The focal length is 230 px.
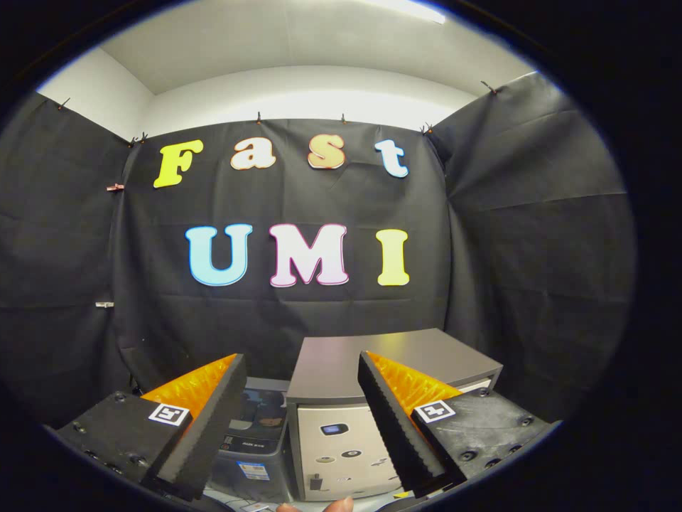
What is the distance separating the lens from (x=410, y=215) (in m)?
1.118

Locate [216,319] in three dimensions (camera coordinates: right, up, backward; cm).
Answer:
(-51.2, -30.5, -83.5)

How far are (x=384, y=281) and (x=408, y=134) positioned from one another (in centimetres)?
107.1

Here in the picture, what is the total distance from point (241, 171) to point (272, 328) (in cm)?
84.6

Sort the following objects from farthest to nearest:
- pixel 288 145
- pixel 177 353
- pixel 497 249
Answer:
pixel 288 145 > pixel 497 249 > pixel 177 353

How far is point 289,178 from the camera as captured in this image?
3.351 ft

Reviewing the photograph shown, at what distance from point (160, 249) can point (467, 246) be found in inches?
58.94

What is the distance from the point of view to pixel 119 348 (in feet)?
2.177

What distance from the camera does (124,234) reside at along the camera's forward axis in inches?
31.02

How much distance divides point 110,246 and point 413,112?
6.906 ft

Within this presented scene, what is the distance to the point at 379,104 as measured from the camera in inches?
49.52

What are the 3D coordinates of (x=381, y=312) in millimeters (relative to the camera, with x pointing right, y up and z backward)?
(187, -282, -995)

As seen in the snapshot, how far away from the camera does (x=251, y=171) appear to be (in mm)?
988

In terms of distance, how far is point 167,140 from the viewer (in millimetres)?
923

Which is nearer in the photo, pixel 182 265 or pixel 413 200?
pixel 182 265

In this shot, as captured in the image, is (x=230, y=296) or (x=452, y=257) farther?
(x=452, y=257)

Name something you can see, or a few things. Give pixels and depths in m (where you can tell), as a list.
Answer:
- washing machine (335, 380): 0.326 m
- dark bin (258, 441)
- white ceiling (297, 50)
- black cloth wall (297, 313): 0.915 m

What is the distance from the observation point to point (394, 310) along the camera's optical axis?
1010mm
